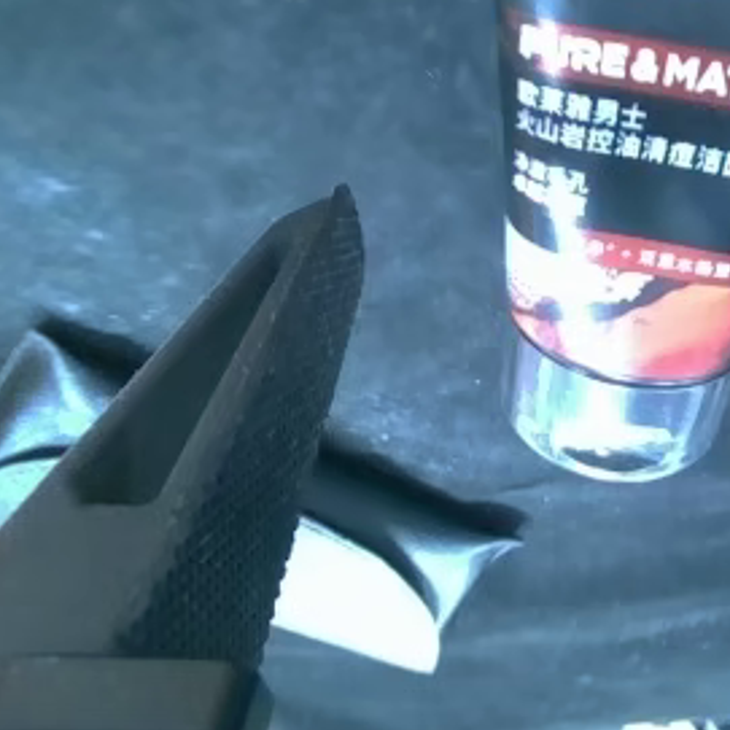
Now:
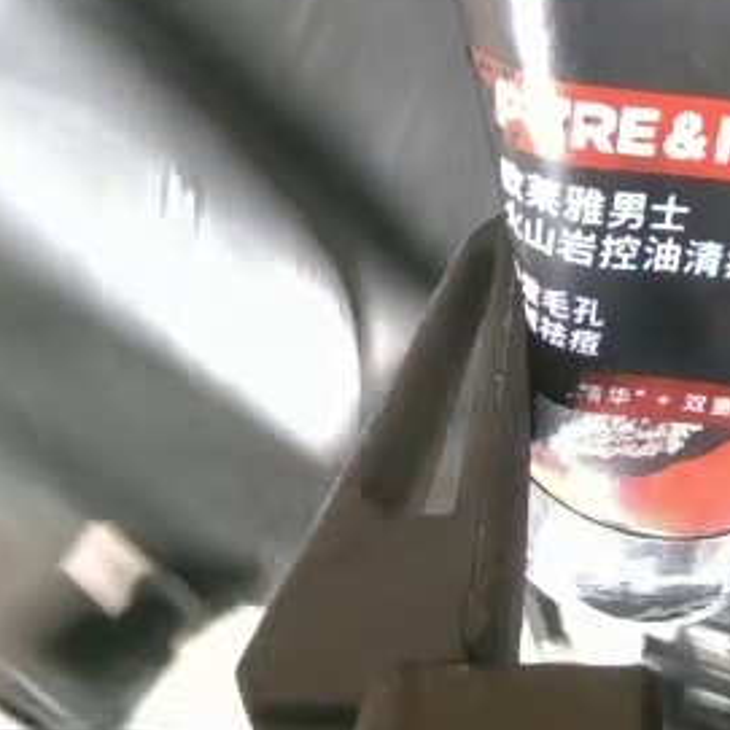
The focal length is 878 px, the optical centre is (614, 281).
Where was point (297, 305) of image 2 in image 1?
[355, 582]
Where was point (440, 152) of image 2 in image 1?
[413, 437]
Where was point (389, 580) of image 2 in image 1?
on the gripper
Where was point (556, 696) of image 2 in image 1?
on the gripper
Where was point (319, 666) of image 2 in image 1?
on the gripper
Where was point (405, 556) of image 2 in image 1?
on the gripper
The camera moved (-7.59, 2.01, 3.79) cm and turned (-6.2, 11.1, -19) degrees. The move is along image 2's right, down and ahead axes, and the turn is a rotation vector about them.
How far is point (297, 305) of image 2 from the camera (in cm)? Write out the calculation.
Same point in image 1: (355, 582)
Lens distortion: small
Without the rotation = (355, 582) rotated by (6.2, -11.1, 19) degrees = (92, 368)
Parallax in x = 92 - 297 = -205 px
Pixels from centre = 92 - 614 = -522 px
Depth = (focal length * move right - pixels from centre * move ahead) / parallax = (878 * (-7.59) - (-522) * 3.79) / (-205) = (-6664.02 - (-1978.38)) / (-205) = -4685.64 / (-205) = 22.9 cm
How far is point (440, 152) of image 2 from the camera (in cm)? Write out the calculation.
Same point in image 1: (413, 437)
Lens distortion: small
Without the rotation = (413, 437) rotated by (6.2, -11.1, 19) degrees = (201, 242)
Parallax in x = 201 - 440 = -239 px
Pixels from centre = 201 - 614 = -413 px
Depth = (focal length * move right - pixels from centre * move ahead) / parallax = (878 * (-7.59) - (-413) * 3.79) / (-239) = (-6664.02 - (-1565.27)) / (-239) = -5098.75 / (-239) = 21.3 cm
